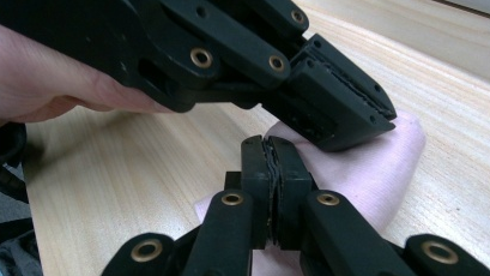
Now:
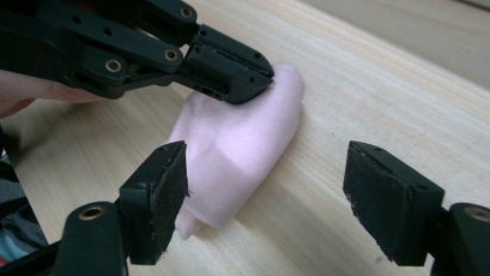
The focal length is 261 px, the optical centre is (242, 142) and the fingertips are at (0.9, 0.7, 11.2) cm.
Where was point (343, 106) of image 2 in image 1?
[468, 172]
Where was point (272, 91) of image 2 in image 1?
[387, 146]
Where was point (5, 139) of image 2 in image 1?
[26, 148]
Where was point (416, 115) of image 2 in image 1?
out of view
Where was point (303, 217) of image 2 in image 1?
out of view
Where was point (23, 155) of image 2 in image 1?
[40, 169]
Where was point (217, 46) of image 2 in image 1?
[332, 64]
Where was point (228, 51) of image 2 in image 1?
[344, 74]
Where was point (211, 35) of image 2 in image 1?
[326, 49]
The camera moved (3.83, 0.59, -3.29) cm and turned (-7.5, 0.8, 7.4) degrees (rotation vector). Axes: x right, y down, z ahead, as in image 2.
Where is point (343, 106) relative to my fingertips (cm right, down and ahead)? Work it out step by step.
Same point in image 1: (468, 172)
Lens distortion: small
With the camera's turn undone = (468, 172) rotated by (7.5, -0.8, -7.4) degrees = (462, 109)
Disparity in x = 462 - 343 = 119 px
Pixels from centre = 462 - 242 = 220 px
Depth = (focal length * move right - pixels from centre * move ahead) / disparity = (261 * 3.83 - 220 * (-3.29)) / 119 = (999.63 - (-723.8)) / 119 = 1723.43 / 119 = 14.5 cm
Right of the camera = (x - centre x) * depth / focal length = (343 - 242) * 14.5 / 261 = 5.6 cm
Down from the camera = (y - centre y) * depth / focal length = (106 - 142) * 14.5 / 261 = -2.0 cm
From the fingertips = (right, down, depth) - fingertips = (5.6, -2.0, 14.5) - (0.9, 0.7, 11.2) = (4.7, -2.7, 3.3) cm
Is that point where the fingertips would close? no
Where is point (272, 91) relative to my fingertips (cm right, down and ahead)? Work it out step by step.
Same point in image 1: (387, 146)
Lens distortion: small
With the camera's turn undone = (387, 146) rotated by (7.5, -0.8, -7.4) degrees = (381, 93)
Disparity in x = 381 - 272 = 109 px
Pixels from centre = 381 - 242 = 139 px
Depth = (focal length * move right - pixels from centre * move ahead) / disparity = (261 * 3.83 - 139 * (-3.29)) / 109 = (999.63 - (-457.31)) / 109 = 1456.94 / 109 = 13.4 cm
Right of the camera = (x - centre x) * depth / focal length = (272 - 242) * 13.4 / 261 = 1.5 cm
Down from the camera = (y - centre y) * depth / focal length = (91 - 142) * 13.4 / 261 = -2.6 cm
From the fingertips = (right, down, depth) - fingertips = (1.5, -2.6, 13.4) - (0.9, 0.7, 11.2) = (0.6, -3.3, 2.2) cm
Is that point where the fingertips would close? no
